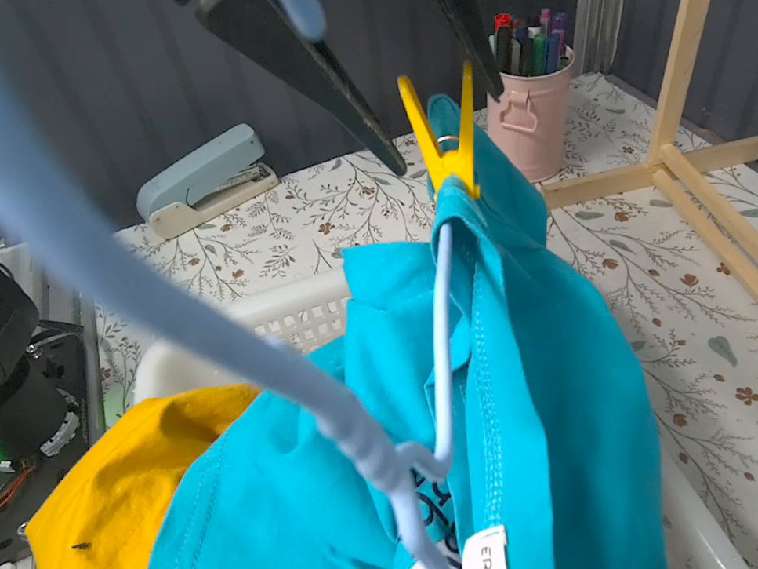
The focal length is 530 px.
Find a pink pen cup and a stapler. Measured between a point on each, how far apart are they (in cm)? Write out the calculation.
Pink pen cup: pixel (529, 119), depth ~ 55.1 cm
Stapler: pixel (207, 180), depth ~ 58.1 cm
Difference across the image ~ 35.4 cm
Depth difference = 58.1 - 55.1 = 3.0 cm
Straight-line distance = sqrt(difference across the image**2 + depth difference**2) = sqrt(35.4**2 + 3.0**2) = 35.5 cm
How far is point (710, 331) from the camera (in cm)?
45.8
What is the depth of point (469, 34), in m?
0.177
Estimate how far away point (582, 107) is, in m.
0.711
